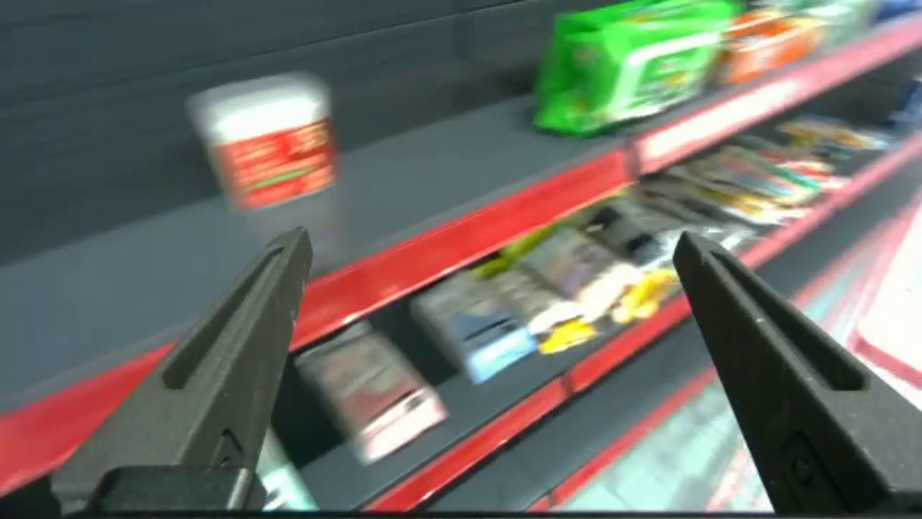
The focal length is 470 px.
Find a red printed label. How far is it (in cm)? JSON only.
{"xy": [277, 163], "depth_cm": 38.2}
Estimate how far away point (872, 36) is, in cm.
70.4
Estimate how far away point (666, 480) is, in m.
1.122
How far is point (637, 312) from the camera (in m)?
0.834
